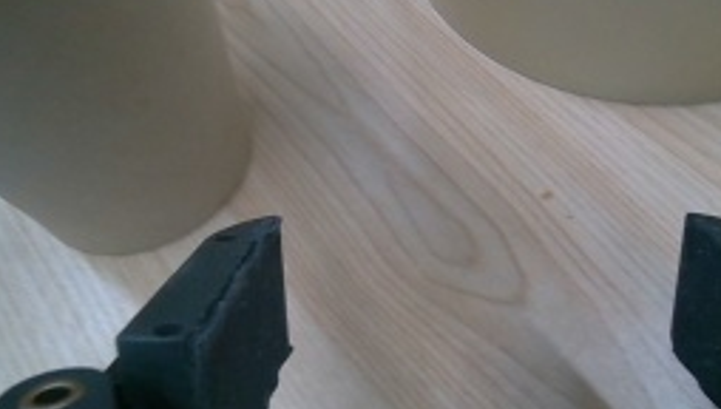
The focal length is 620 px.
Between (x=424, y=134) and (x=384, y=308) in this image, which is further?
(x=424, y=134)

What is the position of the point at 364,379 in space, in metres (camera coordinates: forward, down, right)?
(0.125, 0.035, 0.001)

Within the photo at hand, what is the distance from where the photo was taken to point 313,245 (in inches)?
5.62

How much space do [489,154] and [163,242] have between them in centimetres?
7.9

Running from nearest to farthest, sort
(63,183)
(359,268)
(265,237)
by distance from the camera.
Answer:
(265,237), (63,183), (359,268)

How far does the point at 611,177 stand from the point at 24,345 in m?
0.136

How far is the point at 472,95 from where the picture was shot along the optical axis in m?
0.160

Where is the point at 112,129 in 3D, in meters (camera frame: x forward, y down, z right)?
(0.111, -0.013, -0.042)

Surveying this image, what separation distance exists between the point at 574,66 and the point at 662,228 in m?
0.045

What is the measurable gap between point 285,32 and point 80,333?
0.314 ft

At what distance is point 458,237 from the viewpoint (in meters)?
0.139

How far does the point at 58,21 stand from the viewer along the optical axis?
0.295 ft

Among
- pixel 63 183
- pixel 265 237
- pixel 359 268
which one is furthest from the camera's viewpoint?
pixel 359 268

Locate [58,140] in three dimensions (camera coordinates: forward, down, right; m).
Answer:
(0.107, -0.010, -0.049)

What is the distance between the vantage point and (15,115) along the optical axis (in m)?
0.100

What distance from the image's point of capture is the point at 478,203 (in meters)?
0.143

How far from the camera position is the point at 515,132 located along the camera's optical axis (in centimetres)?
15.2

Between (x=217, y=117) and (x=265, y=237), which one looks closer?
(x=265, y=237)

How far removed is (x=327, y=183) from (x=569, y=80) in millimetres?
67

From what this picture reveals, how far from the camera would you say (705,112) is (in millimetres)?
149

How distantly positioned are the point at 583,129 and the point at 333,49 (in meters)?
0.072

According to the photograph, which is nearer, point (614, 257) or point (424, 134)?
point (614, 257)

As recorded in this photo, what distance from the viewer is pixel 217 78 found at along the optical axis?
130 mm
